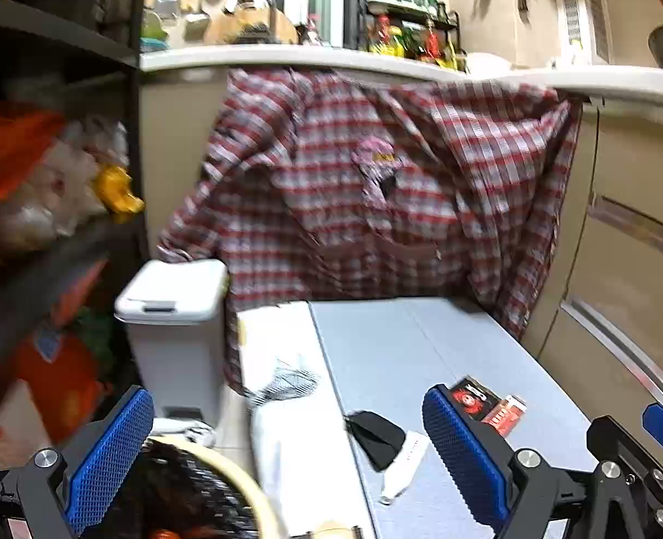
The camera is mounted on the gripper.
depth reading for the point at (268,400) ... 416 millimetres
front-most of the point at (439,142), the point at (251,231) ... the point at (439,142)
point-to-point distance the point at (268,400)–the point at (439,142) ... 544 millimetres
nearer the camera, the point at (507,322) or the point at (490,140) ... the point at (490,140)
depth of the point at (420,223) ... 663 millimetres
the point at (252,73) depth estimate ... 642 millimetres
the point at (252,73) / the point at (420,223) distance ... 483 millimetres
